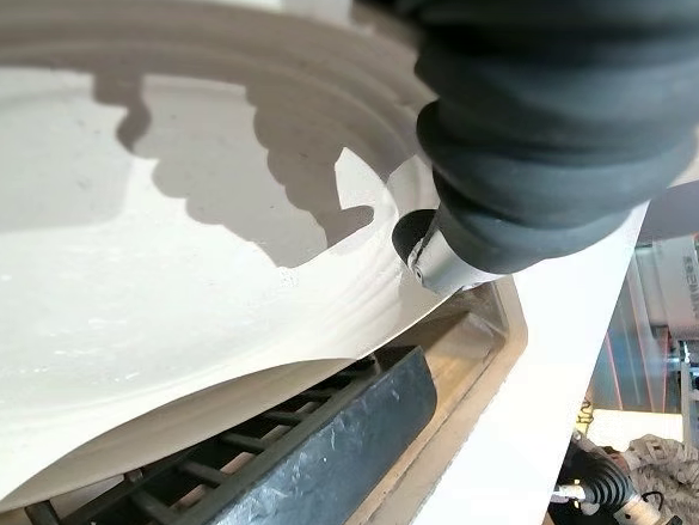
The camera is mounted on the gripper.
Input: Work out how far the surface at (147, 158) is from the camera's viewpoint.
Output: 11.2 cm
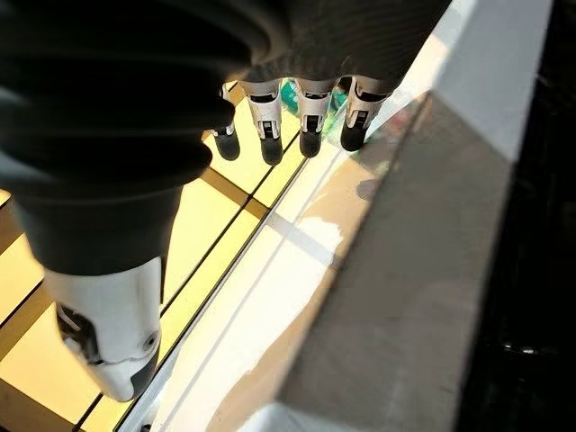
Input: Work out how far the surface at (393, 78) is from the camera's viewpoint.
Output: 9.2 cm
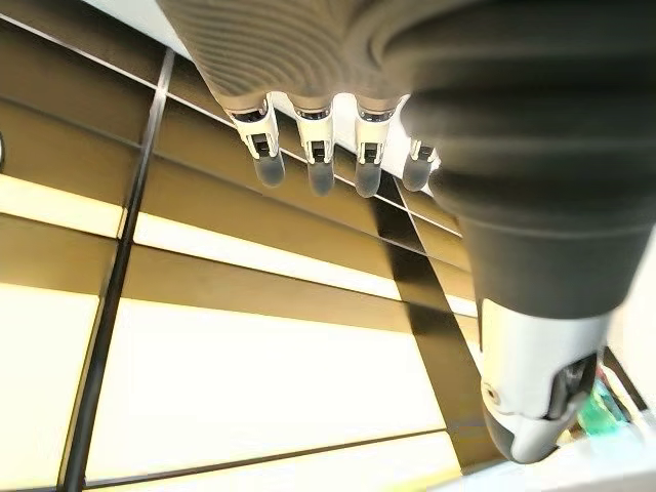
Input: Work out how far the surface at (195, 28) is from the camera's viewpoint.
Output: 7.0 cm
